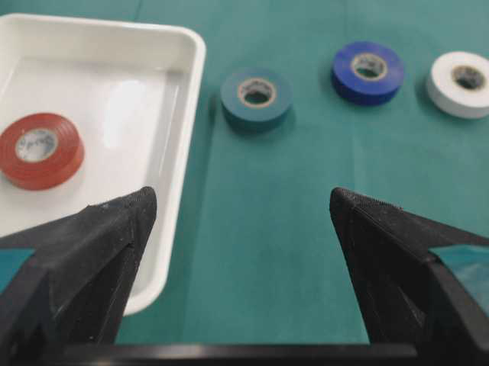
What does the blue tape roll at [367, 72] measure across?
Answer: 7.1 cm wide.
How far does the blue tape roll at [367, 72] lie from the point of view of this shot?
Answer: It's 51.4 cm away.
